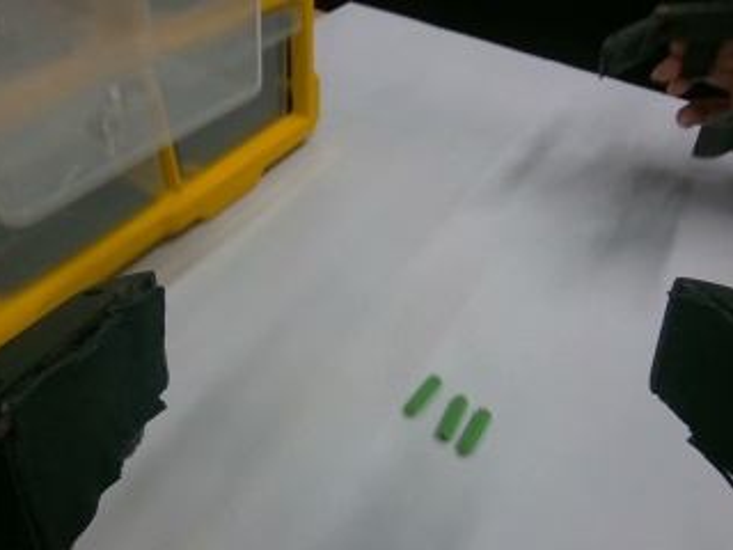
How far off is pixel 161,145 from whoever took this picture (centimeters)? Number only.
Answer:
26.3
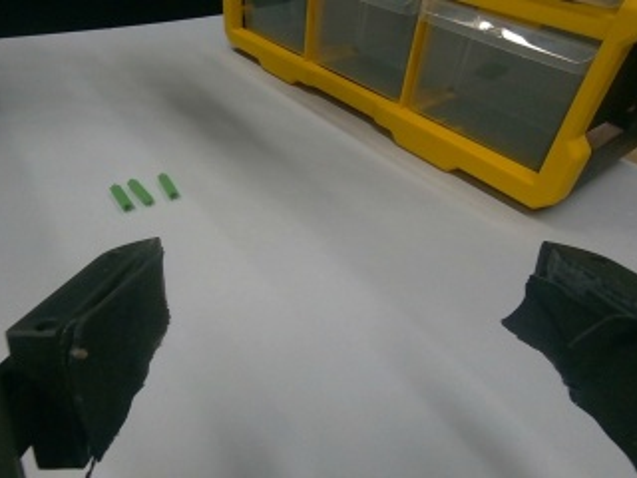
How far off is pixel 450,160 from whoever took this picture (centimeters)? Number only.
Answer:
31.5
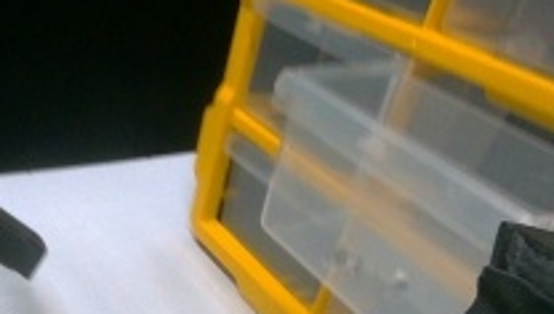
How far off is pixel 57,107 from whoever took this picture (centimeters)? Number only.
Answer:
52.8
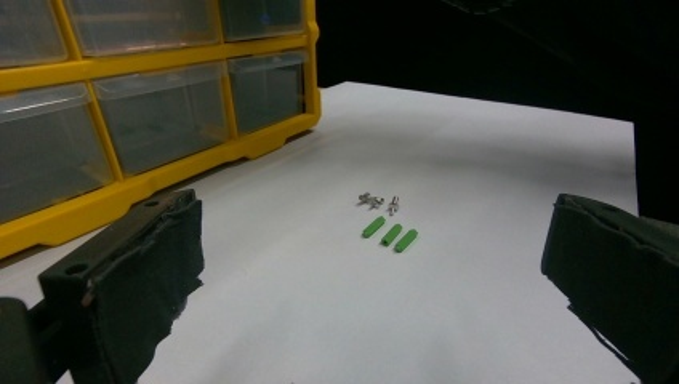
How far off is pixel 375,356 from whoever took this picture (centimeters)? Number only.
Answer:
17.2
